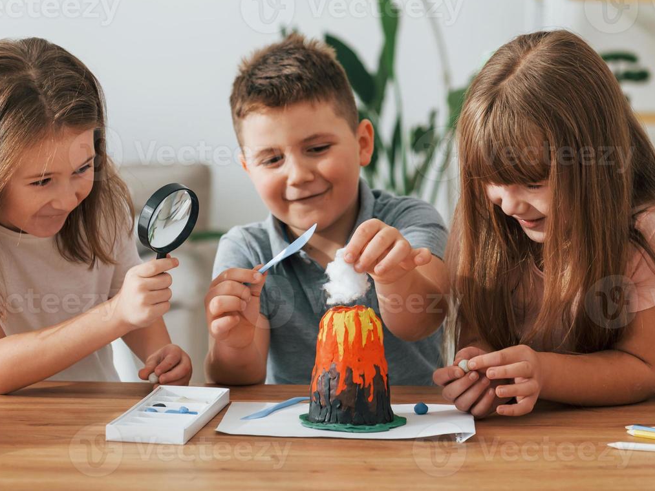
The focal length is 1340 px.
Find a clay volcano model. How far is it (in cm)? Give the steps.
Position in the image: (351, 375)
Edges: (349, 307), (352, 430)
Span in the image = √((352 − 349)² + (430 − 307)²) = 123 px
Actual span ≈ 12.9 cm
Depth = focal length × actual span / span in the image = 1340 × 12.9 / 123 = 140.5 cm
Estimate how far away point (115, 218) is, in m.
1.841
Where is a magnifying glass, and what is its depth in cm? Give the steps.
Position in the image: (167, 219)
Edges: (150, 248), (185, 187)
Span in the image = √((185 − 150)² + (248 − 187)²) = 70 px
Actual span ≈ 7.5 cm
Depth = focal length × actual span / span in the image = 1340 × 7.5 / 70 = 143.6 cm
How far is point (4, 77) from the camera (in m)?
1.685
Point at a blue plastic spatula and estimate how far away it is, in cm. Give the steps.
Position in the image: (275, 407)
Edges: (239, 420), (308, 397)
Span in the image = √((308 − 239)² + (420 − 397)²) = 73 px
Actual span ≈ 7.9 cm
Depth = focal length × actual span / span in the image = 1340 × 7.9 / 73 = 145.0 cm
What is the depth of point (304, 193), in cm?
182.4
